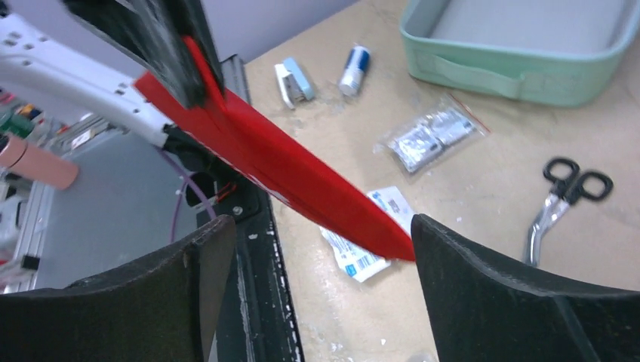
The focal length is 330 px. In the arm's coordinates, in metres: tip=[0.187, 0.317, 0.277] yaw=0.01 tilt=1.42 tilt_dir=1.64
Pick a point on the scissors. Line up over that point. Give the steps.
Scissors: at (567, 191)
Spot straight below the gripper: (413, 308)
Error right in the picture ≈ 0.182 m
Error up in the picture ≈ 0.109 m
Picture right, in the arm's axes = (cos(yaw), sin(yaw)) = (cos(0.01), sin(0.01)) = (1.000, 0.010)
Picture up, in the arm's axes = (-sin(yaw), cos(yaw)) = (-0.010, 1.000)
Move = error right · picture right + error up · picture up = 0.182 · (1.000, 0.010) + 0.109 · (-0.010, 1.000) = (0.181, 0.111) m
Goal = tip + move = (0.187, 0.317) + (0.181, 0.111) = (0.368, 0.428) m
Length of the move = √(0.181² + 0.111²) = 0.212 m
Lined up before moving (within 0.02 m)? 0.212 ≥ 0.02, so no
